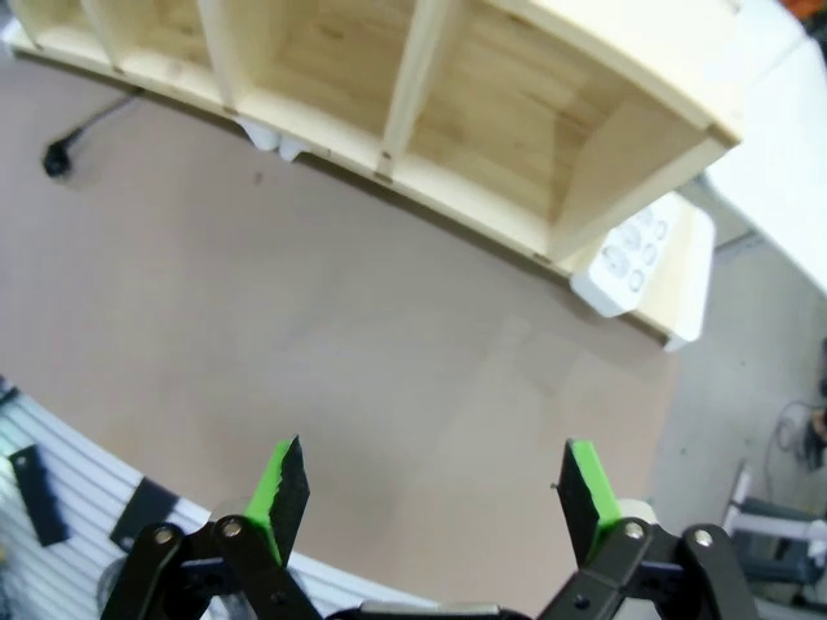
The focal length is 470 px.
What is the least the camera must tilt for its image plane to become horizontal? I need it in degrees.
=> 16
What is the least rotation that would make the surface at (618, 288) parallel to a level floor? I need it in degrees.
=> 1
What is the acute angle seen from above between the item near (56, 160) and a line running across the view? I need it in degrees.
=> 60
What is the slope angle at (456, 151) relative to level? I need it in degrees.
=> 0
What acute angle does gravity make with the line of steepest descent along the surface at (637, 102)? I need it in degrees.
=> 1
